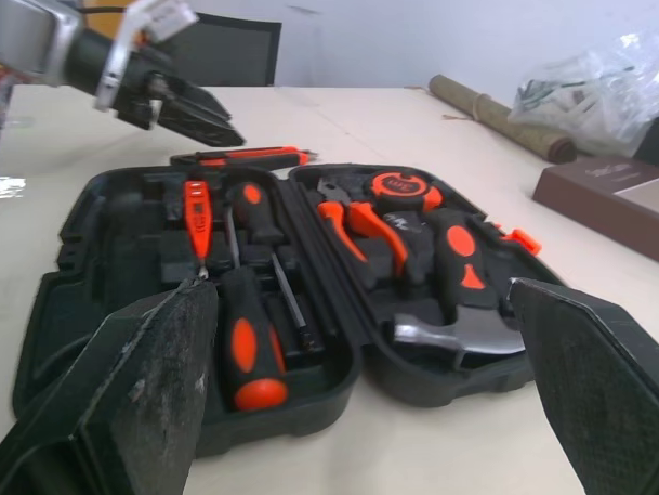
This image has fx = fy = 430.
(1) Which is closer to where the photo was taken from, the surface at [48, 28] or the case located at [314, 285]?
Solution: the case located at [314, 285]
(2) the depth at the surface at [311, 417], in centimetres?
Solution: roughly 17.8 cm
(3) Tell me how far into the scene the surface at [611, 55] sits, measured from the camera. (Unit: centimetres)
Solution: roughly 52.2 cm
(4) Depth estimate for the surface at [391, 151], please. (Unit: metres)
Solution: roughly 0.543 m
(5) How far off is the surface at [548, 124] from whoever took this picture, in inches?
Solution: roughly 24.3 in
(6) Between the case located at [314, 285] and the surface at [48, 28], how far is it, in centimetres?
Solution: roughly 27.4 cm
